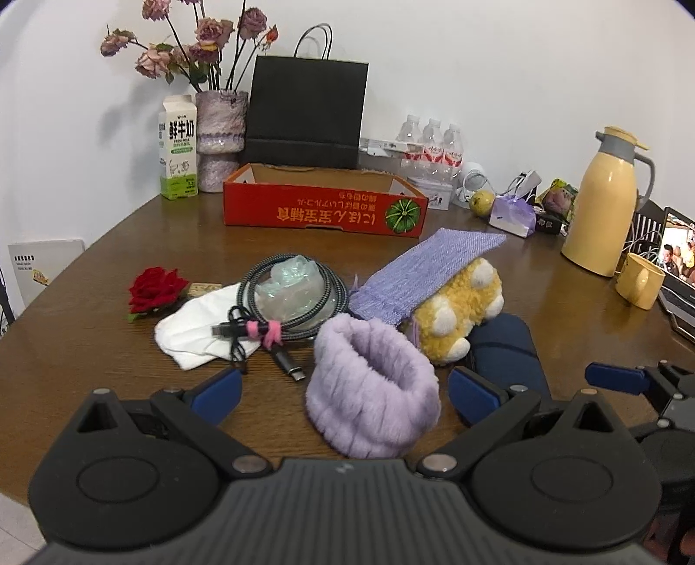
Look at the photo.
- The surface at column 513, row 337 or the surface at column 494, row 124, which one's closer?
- The surface at column 513, row 337
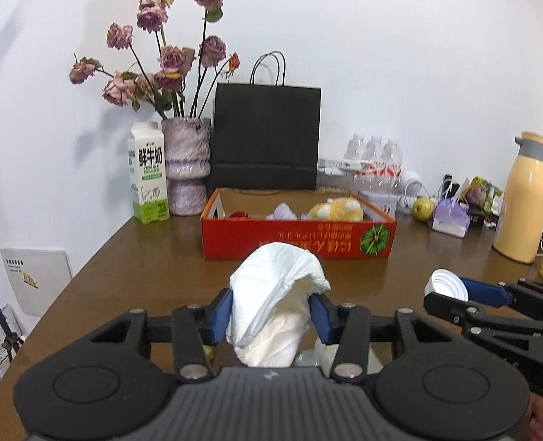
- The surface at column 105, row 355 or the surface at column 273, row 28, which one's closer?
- The surface at column 105, row 355
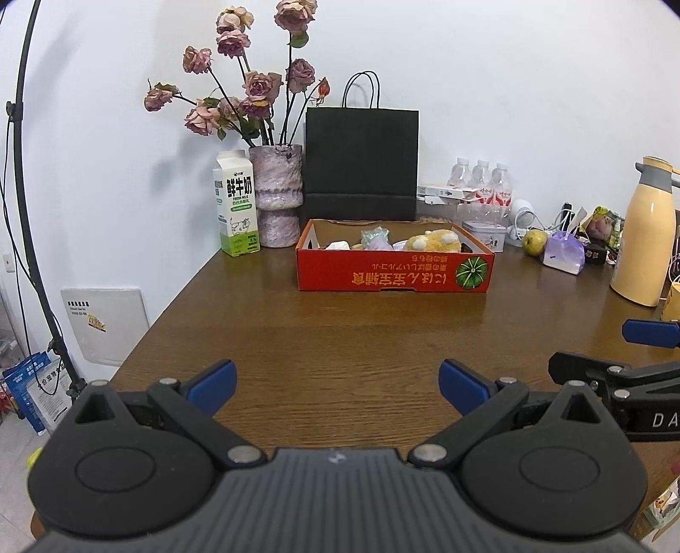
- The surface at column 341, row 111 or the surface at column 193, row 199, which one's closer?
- The surface at column 341, row 111
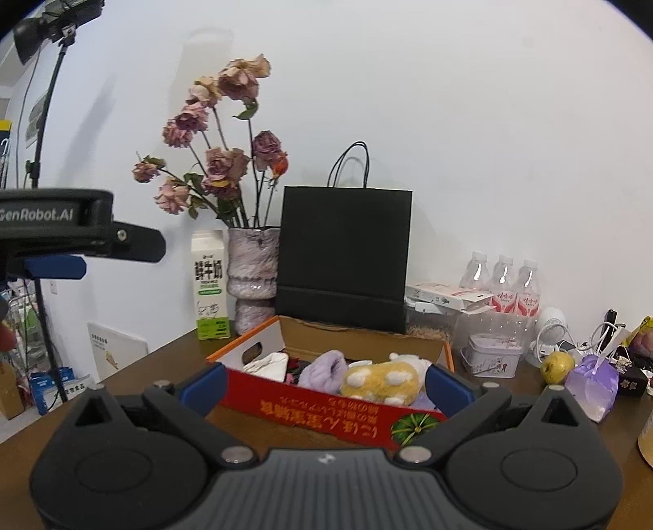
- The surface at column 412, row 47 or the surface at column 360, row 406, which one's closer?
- The surface at column 360, row 406
